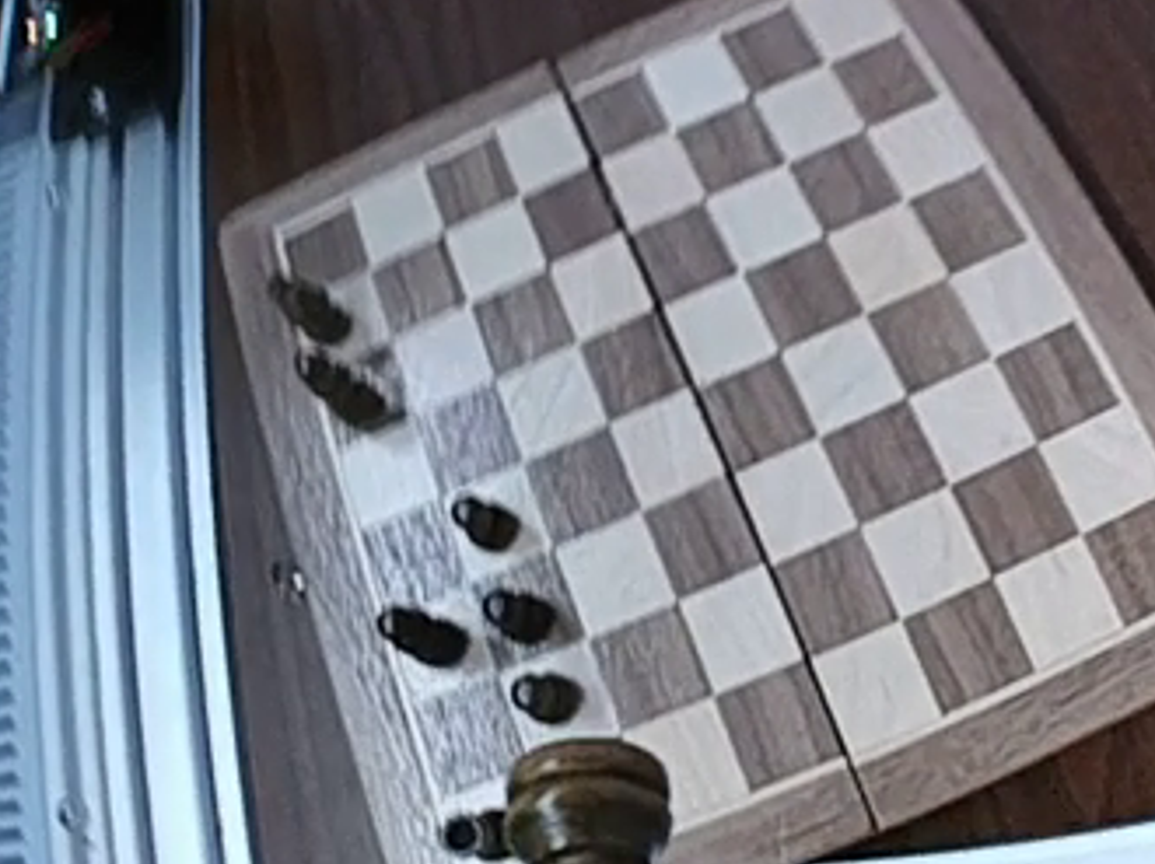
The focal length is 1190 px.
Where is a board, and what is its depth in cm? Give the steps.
Position in the image: (747, 292)
Endpoints: (316, 622), (1123, 266)
Size in pixels = √((1123 - 316)² + (622 - 266)²) = 882 px
Real size ≈ 28.3 cm
Distance = focal length × real size / size in pixels = 1190 × 28.3 / 882 = 38.2 cm
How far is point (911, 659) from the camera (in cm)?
32.3
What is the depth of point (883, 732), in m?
0.317
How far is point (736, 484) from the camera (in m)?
0.355
